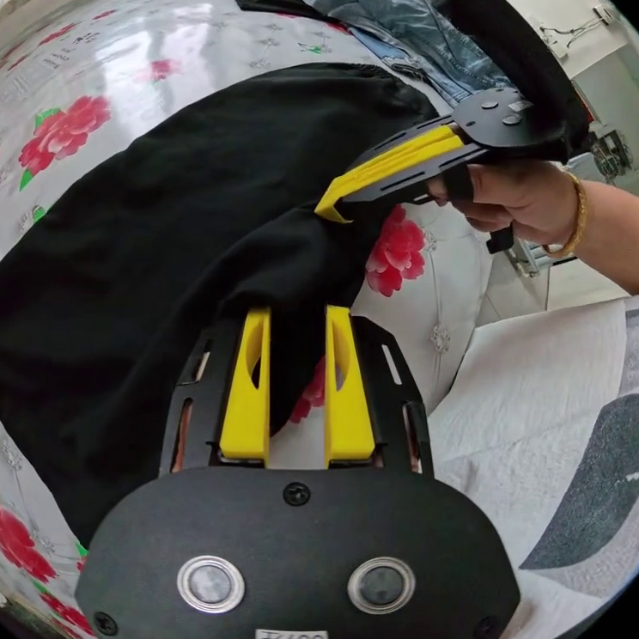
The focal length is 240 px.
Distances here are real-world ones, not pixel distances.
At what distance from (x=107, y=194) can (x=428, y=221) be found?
1.039ft

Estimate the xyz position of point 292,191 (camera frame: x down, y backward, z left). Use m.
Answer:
(-0.104, -0.179, 0.021)

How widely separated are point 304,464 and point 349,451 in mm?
129

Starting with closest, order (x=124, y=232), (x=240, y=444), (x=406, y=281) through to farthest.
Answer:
(x=240, y=444) < (x=124, y=232) < (x=406, y=281)

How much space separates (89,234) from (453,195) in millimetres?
246

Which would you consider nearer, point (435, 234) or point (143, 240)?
point (143, 240)

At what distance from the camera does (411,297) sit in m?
0.224

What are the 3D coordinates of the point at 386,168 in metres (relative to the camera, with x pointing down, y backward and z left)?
(-0.088, -0.122, -0.041)

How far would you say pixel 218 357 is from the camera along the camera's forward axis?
0.087 meters

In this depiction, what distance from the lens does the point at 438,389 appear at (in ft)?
0.732

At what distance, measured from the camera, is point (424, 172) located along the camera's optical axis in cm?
10.5

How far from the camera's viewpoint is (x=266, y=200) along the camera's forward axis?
0.171 metres

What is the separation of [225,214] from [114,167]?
4.39 inches

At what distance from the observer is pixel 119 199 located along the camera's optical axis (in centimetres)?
13.2

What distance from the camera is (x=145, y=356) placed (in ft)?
0.443

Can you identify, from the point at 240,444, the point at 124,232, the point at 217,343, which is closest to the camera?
the point at 240,444

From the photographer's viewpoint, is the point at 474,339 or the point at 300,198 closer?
the point at 300,198

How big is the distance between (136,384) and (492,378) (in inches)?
12.03

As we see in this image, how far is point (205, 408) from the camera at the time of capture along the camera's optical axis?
6.9cm

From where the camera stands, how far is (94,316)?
125 mm

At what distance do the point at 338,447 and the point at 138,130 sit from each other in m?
0.306

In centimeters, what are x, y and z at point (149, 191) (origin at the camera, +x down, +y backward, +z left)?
(-9.9, -14.1, 13.1)

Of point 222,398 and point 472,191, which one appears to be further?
point 472,191
